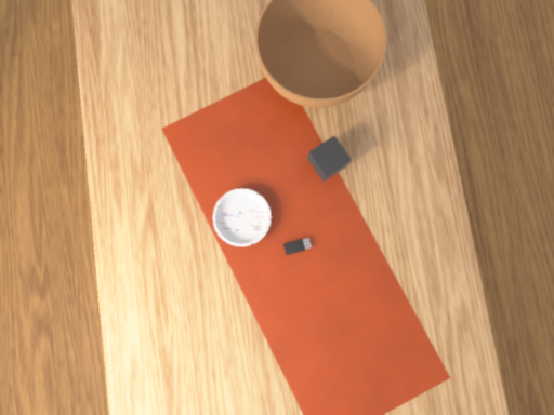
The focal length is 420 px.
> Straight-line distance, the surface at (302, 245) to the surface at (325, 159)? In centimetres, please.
13 cm.
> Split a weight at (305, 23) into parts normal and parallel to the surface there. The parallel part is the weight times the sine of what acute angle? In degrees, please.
50°.
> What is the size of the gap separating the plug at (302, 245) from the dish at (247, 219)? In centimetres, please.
3 cm.
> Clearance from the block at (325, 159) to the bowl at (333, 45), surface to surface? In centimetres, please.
4 cm.
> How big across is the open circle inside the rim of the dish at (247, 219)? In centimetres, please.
8 cm.
